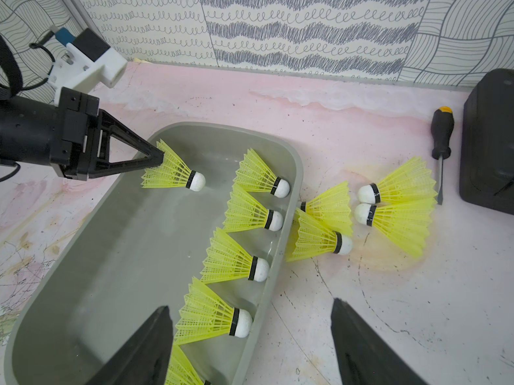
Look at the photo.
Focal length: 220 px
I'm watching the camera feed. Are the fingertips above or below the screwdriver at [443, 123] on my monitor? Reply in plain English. The fingertips appear below the screwdriver at [443, 123] in the frame.
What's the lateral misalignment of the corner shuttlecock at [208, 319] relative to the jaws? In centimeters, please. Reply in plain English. Measured sideways from the fingers, the position of the corner shuttlecock at [208, 319] is 4.4 centimeters to the left.
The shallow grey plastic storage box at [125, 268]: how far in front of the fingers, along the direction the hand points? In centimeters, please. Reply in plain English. The approach-axis offset between the TCP and the shallow grey plastic storage box at [125, 268] is 17.2 centimeters.
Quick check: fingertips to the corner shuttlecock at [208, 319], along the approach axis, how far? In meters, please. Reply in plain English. The forward distance from the fingertips along the gripper's pointing direction to the corner shuttlecock at [208, 319] is 0.084 meters.
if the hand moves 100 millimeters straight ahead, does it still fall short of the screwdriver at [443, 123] yep
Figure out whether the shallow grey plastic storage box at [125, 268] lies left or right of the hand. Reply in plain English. To reach the shallow grey plastic storage box at [125, 268], the hand has to go left.
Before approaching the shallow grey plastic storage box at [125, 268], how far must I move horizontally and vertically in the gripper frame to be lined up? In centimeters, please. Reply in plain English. To line the gripper up with the shallow grey plastic storage box at [125, 268] in its own frame, it should move 18.0 centimeters to the left and 14.5 centimeters down.
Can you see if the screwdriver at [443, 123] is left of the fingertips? nope
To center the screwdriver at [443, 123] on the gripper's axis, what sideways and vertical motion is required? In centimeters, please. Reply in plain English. In the gripper frame, pointing the fingers straight at the screwdriver at [443, 123] calls for a shift of 28.3 centimeters to the right and 2.8 centimeters up.
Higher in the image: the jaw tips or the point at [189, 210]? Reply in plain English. In the image, the point at [189, 210] appears higher than the jaw tips.
